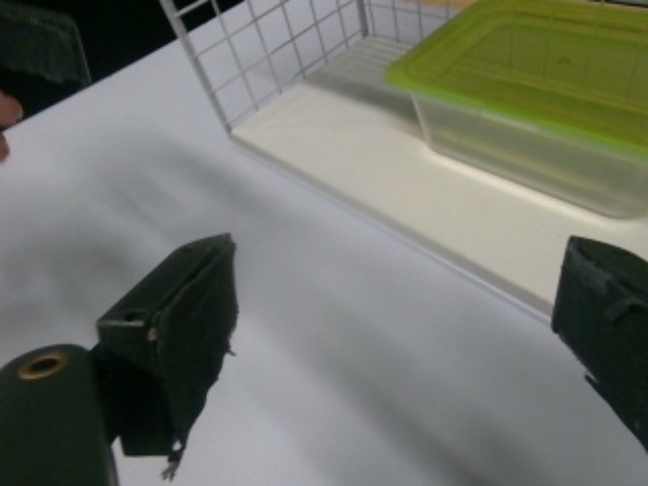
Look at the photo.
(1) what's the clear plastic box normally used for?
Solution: storing food or small items
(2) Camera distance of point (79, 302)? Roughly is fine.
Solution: Roughly 0.27 m from the viewpoint.
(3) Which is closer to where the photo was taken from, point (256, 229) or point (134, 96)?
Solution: Pretty sure it's point (256, 229).
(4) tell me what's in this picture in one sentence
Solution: two dark gripper fingers are open over a white surface, with a lime-green-lidded clear plastic container sitting on a white shelf with wire grid sides.
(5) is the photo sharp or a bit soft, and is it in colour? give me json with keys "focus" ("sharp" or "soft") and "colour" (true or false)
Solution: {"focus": "soft", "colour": true}
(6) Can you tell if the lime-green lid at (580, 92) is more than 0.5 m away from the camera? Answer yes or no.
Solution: no
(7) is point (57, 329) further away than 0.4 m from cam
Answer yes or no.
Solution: no
